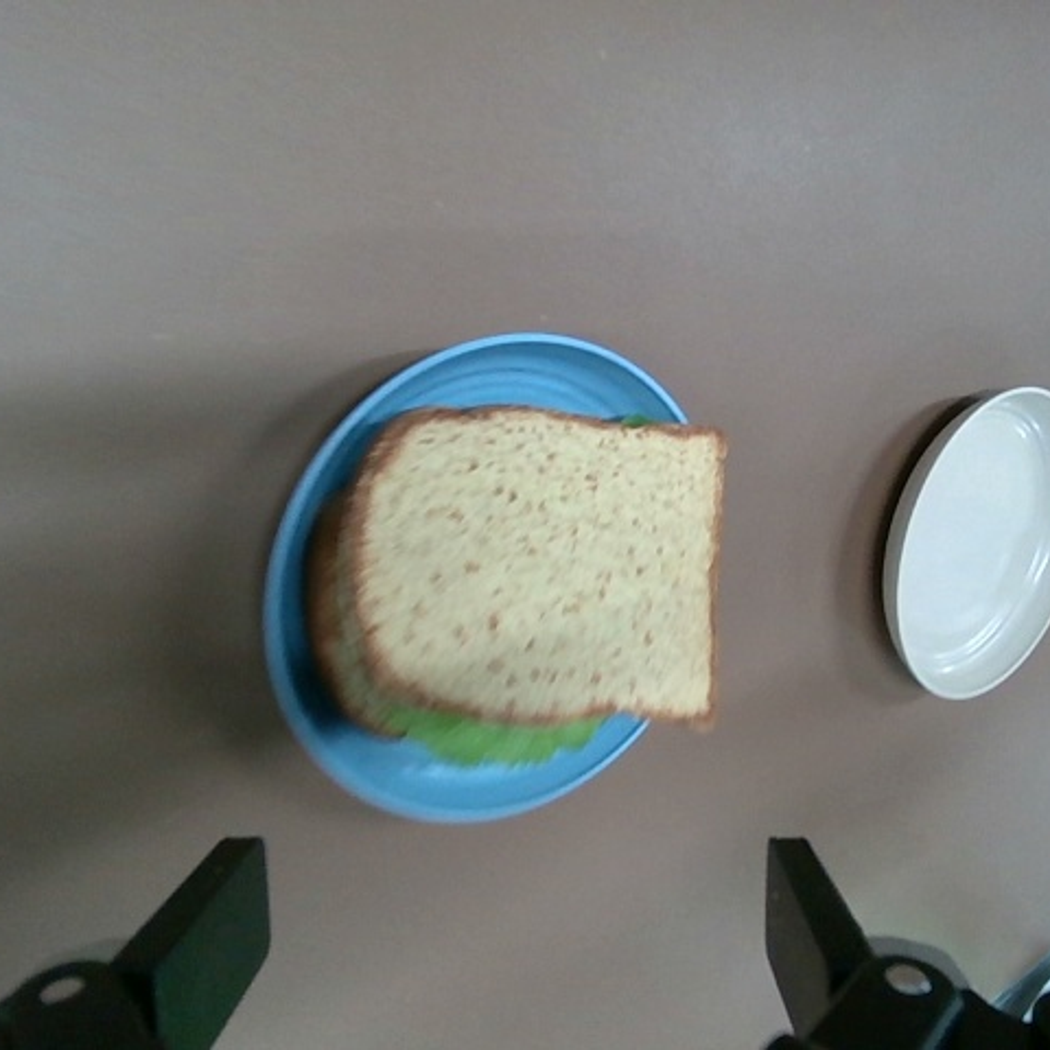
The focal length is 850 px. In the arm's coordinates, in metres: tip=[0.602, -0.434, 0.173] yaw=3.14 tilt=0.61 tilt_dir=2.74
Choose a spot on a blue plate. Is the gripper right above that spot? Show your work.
Blue plate: at (298, 635)
Going straight down, the gripper lands at: (289, 596)
Gap right in the image ≈ 0.002 m
Gap up in the image ≈ -0.017 m
Image right, in the arm's axes = (cos(yaw), sin(yaw)) = (cos(3.14), sin(3.14)) = (-1.000, 0.002)
Image up, in the arm's axes = (-sin(yaw), cos(yaw)) = (-0.002, -1.000)
Move = gap right * image right + gap up * image up = 0.002 * (-1.000, 0.002) + (-0.017) * (-0.002, -1.000) = (-0.002, 0.017) m
New position = tip + move = (0.602, -0.434) + (-0.002, 0.017) = (0.600, -0.417) m
Length of the move = sqrt((-0.002)^2 + 0.017^2) = 0.017 m
Lined up (within 0.02 m)? 0.017 < 0.02, so yes
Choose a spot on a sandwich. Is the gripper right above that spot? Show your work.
Sandwich: at (534, 569)
Going straight down, the gripper lands at: (289, 596)
Gap right in the image ≈ 0.065 m
Gap up in the image ≈ 0.014 m
Image right, in the arm's axes = (cos(yaw), sin(yaw)) = (cos(3.14), sin(3.14)) = (-1.000, 0.002)
Image up, in the arm's axes = (-sin(yaw), cos(yaw)) = (-0.002, -1.000)
Move = gap right * image right + gap up * image up = 0.065 * (-1.000, 0.002) + 0.014 * (-0.002, -1.000) = (-0.065, -0.014) m
New position = tip + move = (0.602, -0.434) + (-0.065, -0.014) = (0.537, -0.448) m
Length of the move = sqrt((-0.065)^2 + (-0.014)^2) = 0.066 m
Lined up (within 0.02 m)? 0.066 >= 0.02, so no
